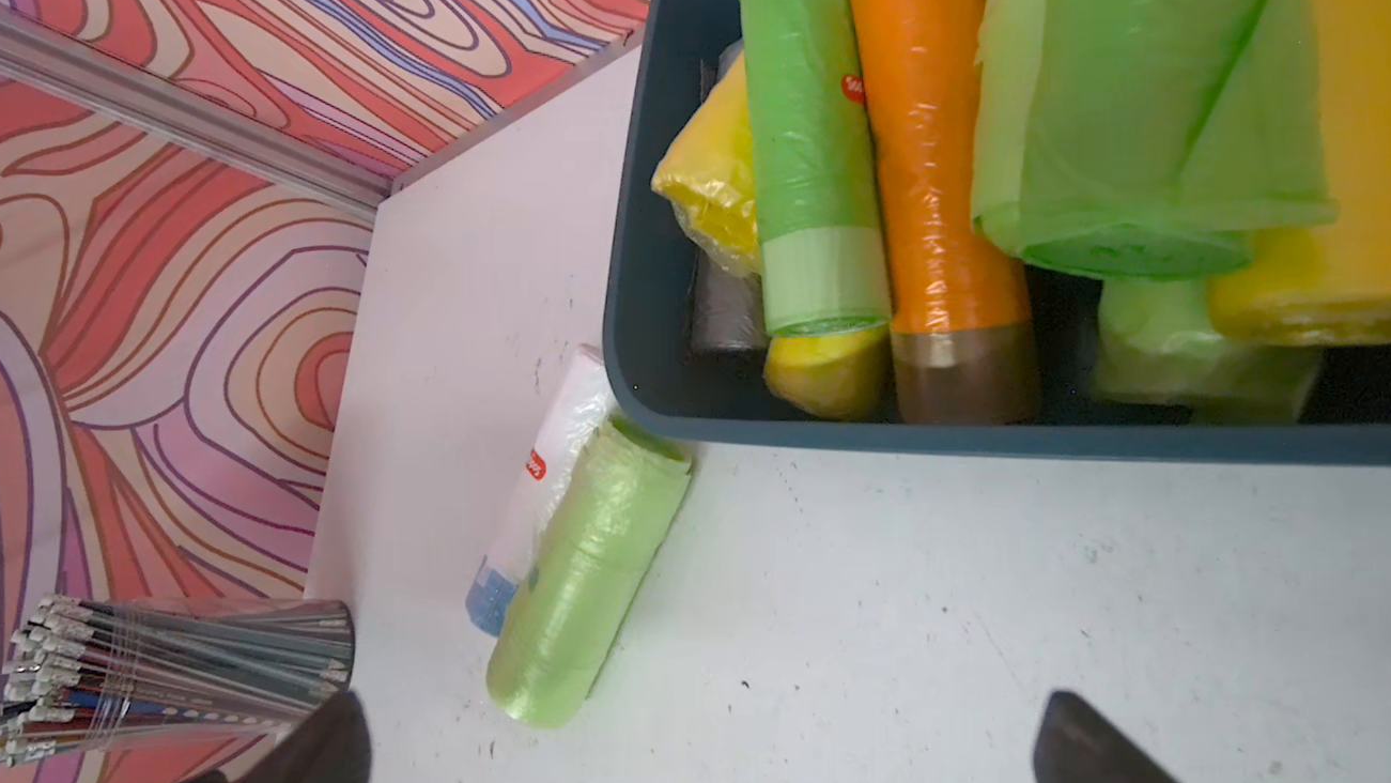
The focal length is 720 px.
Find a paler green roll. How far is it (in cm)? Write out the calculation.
Location: (624, 494)
Opposite edges: (536, 554), (632, 599)
Size in the image = √((632 − 536)² + (599 − 554)²) = 106 px
True size ≈ 5.0 cm
Depth = focal length × true size / size in the image = 720 × 5.0 / 106 = 34.0 cm
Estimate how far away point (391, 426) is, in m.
0.591
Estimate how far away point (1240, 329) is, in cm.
16.6
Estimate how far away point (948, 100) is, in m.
0.235
